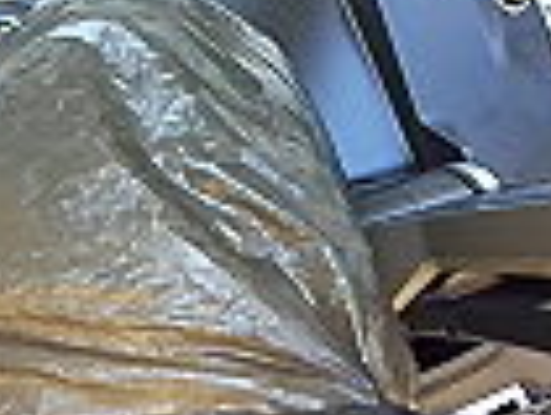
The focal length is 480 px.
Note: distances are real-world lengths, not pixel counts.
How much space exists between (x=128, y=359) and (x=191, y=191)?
2.01 inches

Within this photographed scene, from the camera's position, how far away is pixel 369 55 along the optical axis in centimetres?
52.8

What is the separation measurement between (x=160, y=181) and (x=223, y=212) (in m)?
0.022

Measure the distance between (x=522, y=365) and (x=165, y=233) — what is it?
1.517 feet

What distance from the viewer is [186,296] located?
12.3 centimetres

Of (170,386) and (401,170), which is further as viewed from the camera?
(401,170)

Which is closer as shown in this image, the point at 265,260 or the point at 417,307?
the point at 265,260

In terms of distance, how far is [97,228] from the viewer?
13.5 cm

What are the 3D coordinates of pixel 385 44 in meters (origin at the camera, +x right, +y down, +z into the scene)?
(0.120, -0.177, 0.513)

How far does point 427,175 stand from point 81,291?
1.256 ft

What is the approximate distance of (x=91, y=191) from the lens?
0.141 meters

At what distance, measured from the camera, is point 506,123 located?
0.520 metres

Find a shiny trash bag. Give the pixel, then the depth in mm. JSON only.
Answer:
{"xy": [97, 223], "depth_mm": 136}

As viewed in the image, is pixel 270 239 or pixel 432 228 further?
pixel 432 228

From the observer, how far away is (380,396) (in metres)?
0.120

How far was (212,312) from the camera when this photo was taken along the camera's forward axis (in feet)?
0.398

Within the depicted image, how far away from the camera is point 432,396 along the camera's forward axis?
364 mm

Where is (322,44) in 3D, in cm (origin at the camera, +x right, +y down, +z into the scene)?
(5.3, -18.1, 52.7)
